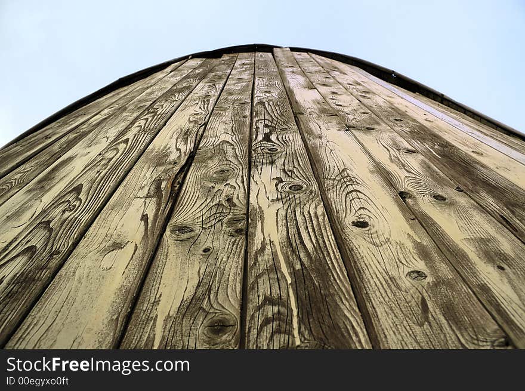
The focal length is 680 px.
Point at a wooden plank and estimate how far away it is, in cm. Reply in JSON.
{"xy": [383, 239], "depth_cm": 180.2}
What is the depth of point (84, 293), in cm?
166.0
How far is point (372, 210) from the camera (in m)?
1.955
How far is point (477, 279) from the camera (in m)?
1.634
